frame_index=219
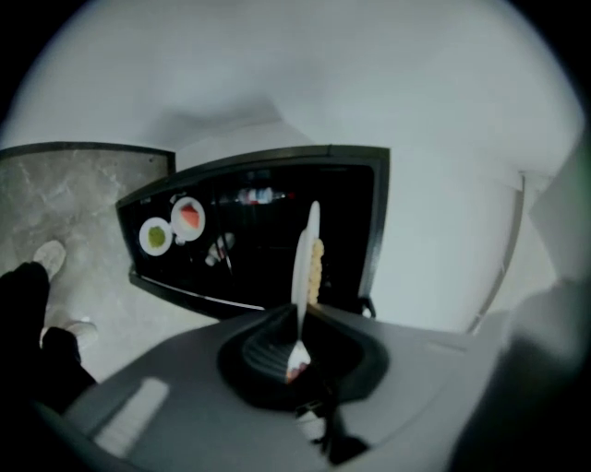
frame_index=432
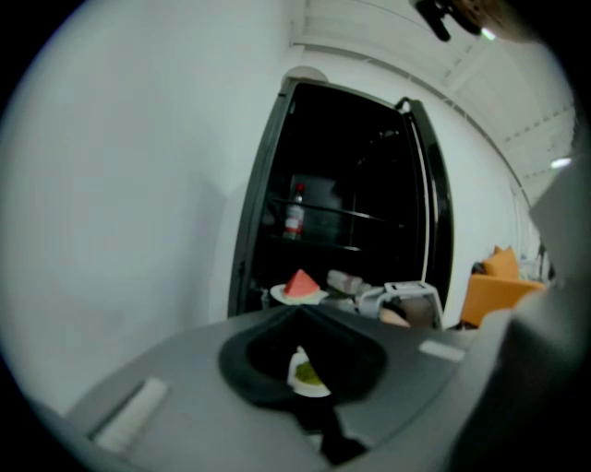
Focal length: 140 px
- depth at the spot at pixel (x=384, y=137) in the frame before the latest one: 48 cm.
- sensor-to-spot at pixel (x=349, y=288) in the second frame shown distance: 39 cm.
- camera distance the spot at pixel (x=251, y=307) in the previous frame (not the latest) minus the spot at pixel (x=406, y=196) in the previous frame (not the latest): -23 cm.
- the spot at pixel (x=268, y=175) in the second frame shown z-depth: 23 cm.
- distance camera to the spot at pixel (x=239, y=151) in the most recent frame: 63 cm.
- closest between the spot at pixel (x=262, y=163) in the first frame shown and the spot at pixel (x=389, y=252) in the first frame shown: The spot at pixel (x=262, y=163) in the first frame shown.
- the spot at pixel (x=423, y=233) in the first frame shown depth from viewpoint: 60 cm.
